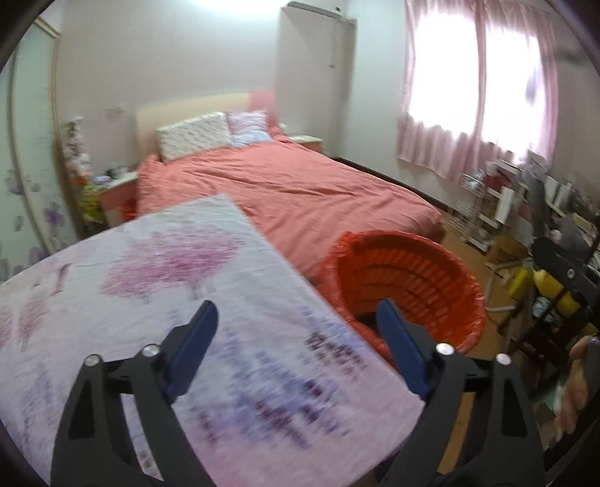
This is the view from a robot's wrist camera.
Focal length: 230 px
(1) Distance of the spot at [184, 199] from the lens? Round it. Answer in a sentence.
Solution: In camera coordinates, the spot at [184, 199] has a depth of 109cm.
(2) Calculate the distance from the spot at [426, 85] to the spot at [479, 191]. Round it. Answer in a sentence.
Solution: The distance of the spot at [426, 85] from the spot at [479, 191] is about 125cm.
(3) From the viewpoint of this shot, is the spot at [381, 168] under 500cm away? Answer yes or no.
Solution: Yes.
